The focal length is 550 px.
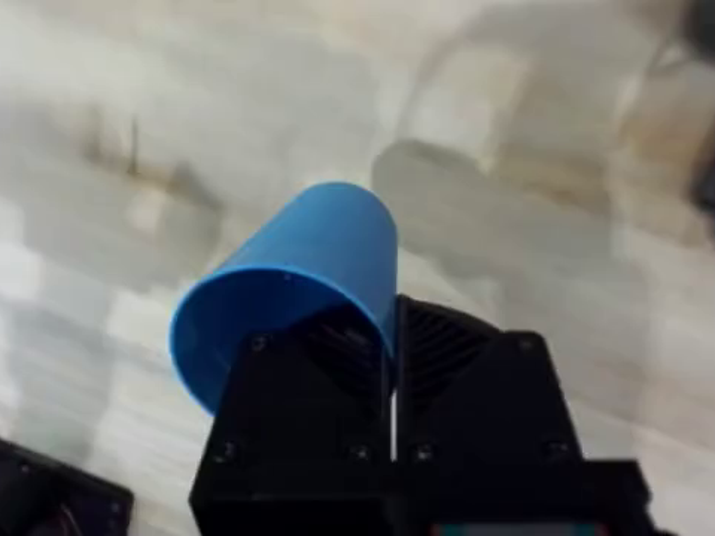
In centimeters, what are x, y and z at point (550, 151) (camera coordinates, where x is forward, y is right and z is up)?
(36.1, 13.0, 7.9)

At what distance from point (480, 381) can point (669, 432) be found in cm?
34.6

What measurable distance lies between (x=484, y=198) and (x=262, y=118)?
0.17 metres

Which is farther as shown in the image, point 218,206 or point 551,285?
point 218,206

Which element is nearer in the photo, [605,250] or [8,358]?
[605,250]

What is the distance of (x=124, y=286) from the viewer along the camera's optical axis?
466mm

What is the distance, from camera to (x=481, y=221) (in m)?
0.39

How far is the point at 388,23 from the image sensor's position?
357 millimetres

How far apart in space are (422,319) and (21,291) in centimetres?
44.3

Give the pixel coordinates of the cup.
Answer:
(294, 289)

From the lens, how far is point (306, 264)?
17.4cm

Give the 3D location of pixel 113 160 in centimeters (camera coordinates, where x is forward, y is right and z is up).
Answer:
(43.1, -18.8, 8.4)

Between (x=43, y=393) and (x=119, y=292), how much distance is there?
0.14 meters

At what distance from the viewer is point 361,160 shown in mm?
390

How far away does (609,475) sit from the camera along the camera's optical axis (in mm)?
112

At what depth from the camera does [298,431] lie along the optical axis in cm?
13.1

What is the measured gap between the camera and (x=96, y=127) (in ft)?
1.40

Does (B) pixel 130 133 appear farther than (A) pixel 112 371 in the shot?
No
